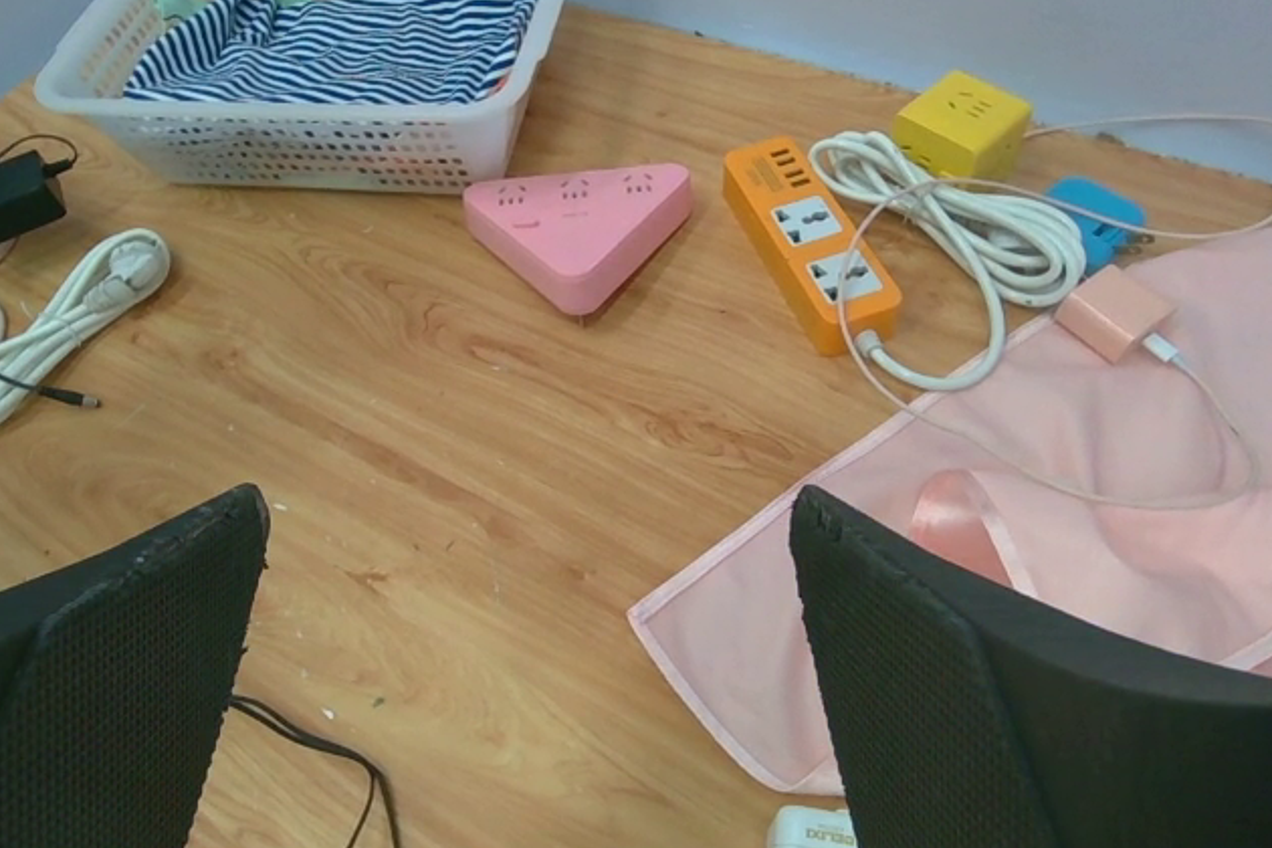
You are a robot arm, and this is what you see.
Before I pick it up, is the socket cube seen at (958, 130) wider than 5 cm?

yes

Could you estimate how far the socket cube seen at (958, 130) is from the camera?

52.3 cm

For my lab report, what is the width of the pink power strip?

11.7 cm

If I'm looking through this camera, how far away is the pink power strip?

53.8 cm

